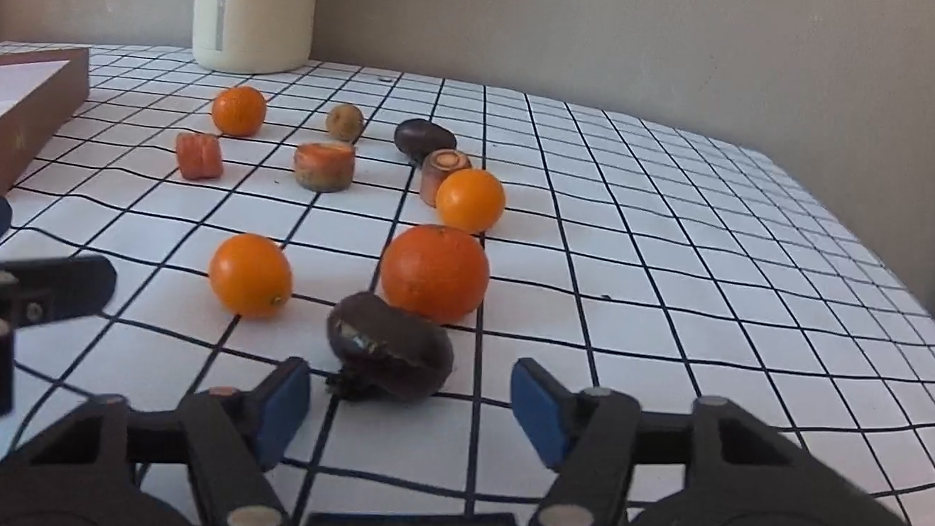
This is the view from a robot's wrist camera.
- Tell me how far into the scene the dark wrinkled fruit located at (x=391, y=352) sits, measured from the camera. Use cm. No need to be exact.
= 16
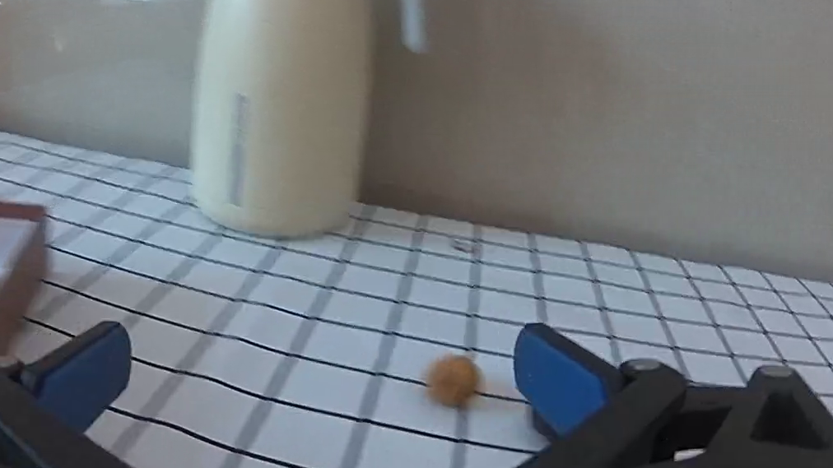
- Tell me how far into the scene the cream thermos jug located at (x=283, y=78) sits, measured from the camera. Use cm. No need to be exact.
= 42
